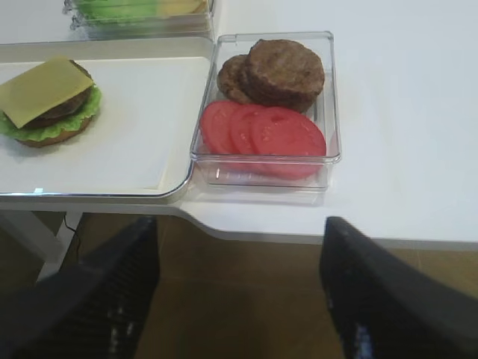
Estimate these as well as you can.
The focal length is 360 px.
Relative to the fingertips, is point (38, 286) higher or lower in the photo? In the photo, point (38, 286) appears lower than the fingertips.
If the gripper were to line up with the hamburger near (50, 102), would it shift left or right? I'm going with left.
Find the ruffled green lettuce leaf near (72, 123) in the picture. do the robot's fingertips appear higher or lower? The robot's fingertips are lower in the picture.
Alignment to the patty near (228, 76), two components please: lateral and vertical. Roughly 0.012 m to the left and 0.014 m up.
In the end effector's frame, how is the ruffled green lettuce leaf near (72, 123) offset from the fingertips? The hand-frame displacement from the fingertips to the ruffled green lettuce leaf near (72, 123) is 0.185 m to the left, 0.036 m down and 0.292 m forward.
